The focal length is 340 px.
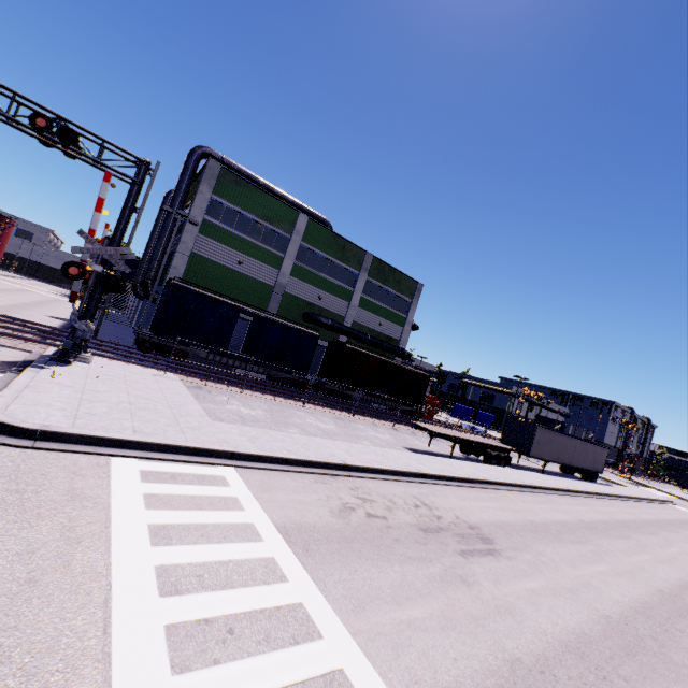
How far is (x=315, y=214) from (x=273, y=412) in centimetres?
2096

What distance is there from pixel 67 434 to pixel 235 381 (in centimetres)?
1509

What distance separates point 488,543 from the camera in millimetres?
9516

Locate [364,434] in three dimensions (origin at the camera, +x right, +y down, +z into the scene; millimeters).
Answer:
(1294, 5607, 21234)

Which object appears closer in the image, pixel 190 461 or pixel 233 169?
pixel 190 461

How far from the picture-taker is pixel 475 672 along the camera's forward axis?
4.71 meters

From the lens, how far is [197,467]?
27.6ft

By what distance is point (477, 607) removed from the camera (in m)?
6.26

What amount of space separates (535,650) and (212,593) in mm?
5231

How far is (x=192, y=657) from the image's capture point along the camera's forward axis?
3.67 m

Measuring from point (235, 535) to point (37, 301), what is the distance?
4464 centimetres

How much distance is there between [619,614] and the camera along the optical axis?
779 centimetres

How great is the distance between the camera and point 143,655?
11.6ft

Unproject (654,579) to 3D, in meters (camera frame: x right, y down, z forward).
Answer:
(9.82, 7.47, 10.89)

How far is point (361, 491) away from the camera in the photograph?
10391 millimetres

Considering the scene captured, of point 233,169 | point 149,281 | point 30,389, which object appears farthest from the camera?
point 233,169

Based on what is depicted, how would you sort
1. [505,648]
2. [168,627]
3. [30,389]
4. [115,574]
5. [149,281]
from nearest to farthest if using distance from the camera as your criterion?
[168,627] < [115,574] < [505,648] < [30,389] < [149,281]

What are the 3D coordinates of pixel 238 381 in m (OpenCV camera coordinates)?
(-6.93, 2.43, 22.52)

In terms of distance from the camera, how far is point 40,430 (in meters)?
7.14

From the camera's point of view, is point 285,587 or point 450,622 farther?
point 450,622

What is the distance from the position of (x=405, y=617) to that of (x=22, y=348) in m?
17.7

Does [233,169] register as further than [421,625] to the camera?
Yes

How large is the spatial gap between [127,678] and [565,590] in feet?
30.0
